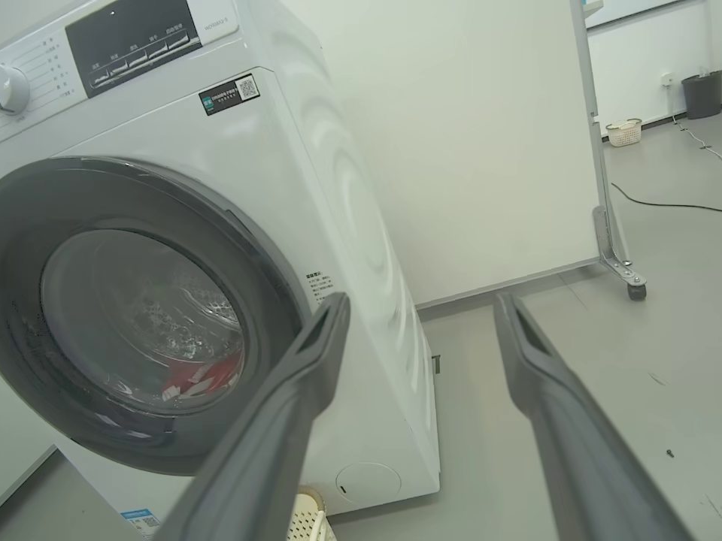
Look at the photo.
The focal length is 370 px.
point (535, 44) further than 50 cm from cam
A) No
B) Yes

B)

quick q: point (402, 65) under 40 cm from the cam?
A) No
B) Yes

A)

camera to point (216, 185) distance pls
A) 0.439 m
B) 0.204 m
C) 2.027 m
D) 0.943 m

A)

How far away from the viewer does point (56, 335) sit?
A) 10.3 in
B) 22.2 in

B)

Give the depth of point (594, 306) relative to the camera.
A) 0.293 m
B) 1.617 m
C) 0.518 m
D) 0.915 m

D)

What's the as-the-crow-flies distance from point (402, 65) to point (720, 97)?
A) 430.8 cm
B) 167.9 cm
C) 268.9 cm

C)

